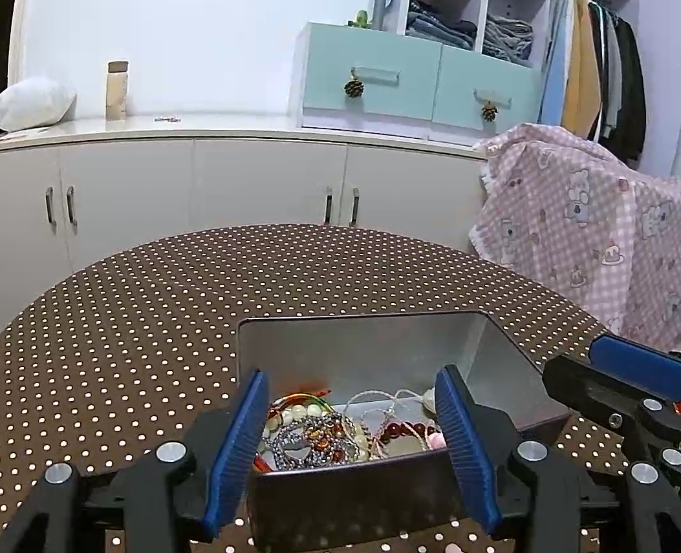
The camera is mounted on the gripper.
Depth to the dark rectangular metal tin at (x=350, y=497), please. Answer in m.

Roughly 0.128 m.

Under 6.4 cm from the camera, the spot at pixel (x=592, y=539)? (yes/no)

no

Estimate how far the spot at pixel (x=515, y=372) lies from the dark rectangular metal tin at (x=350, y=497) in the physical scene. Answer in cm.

Best guess: 11.2 cm.

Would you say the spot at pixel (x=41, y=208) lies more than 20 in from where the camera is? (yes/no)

yes

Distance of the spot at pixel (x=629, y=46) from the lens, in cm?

Looks like 95.0 cm.

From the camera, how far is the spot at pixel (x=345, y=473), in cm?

The camera is 11.9 cm from the spot at pixel (x=345, y=473).

